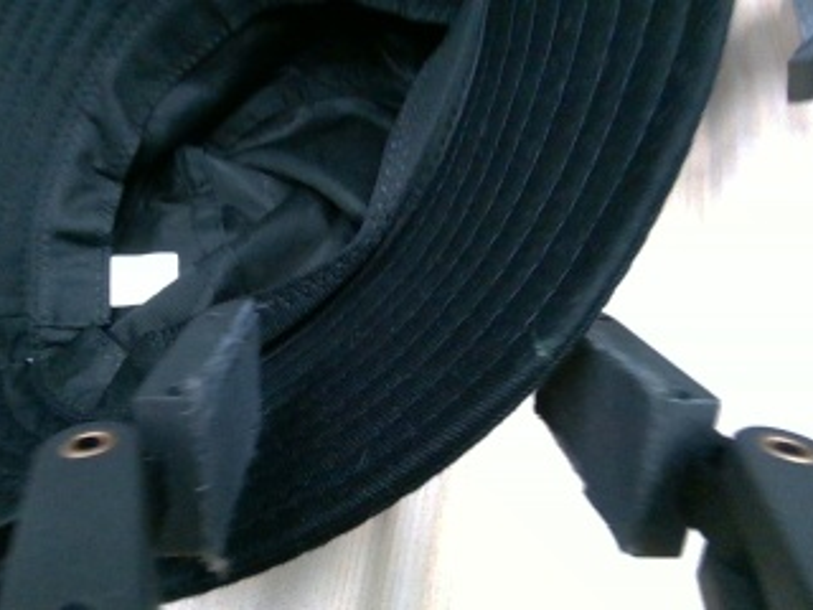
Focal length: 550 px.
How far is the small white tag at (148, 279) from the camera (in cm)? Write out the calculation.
Physical size ≈ 2.9 cm
Opposite edges: (110, 279), (174, 279)
Size in the image = 174 − 110 = 64 px
Depth = focal length × physical size ÷ size in the image = 550 × 2.9 ÷ 64 = 24.9 cm
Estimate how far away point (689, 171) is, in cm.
23.2
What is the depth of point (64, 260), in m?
0.229
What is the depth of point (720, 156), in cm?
23.3
